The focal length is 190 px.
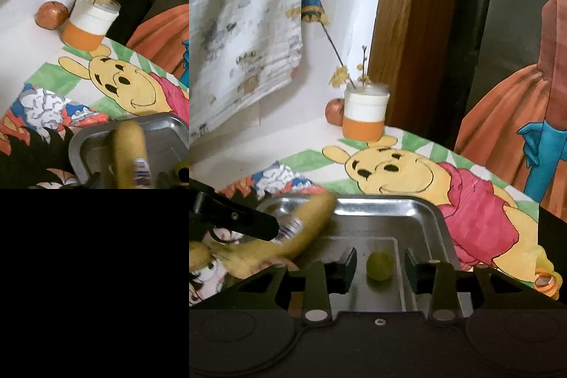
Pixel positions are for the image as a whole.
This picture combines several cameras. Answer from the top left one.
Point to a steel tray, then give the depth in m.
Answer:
(176,132), 0.263 m

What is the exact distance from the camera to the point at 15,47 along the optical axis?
27.6 cm

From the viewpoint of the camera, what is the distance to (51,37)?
0.345 m

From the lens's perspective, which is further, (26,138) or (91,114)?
(91,114)

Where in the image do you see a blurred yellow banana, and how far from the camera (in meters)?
(133, 170), 0.159 meters

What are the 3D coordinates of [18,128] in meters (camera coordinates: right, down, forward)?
(-0.079, 0.031, 0.178)

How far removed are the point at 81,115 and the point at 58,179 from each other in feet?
0.280

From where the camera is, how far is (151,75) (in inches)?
15.09

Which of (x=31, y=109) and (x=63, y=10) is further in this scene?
(x=63, y=10)

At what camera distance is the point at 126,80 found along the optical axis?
1.102 feet

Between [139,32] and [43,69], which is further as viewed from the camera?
[139,32]

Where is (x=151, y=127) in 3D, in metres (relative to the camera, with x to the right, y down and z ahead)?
(0.079, 0.044, 0.247)

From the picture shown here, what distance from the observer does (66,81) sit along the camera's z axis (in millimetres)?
264

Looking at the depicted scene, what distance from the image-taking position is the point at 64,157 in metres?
0.175

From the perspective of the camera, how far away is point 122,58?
0.385m

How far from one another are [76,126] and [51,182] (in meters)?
0.074

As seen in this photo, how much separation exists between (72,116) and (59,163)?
0.064 m

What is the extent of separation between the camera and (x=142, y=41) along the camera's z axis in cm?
61.3

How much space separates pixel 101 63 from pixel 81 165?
222 mm
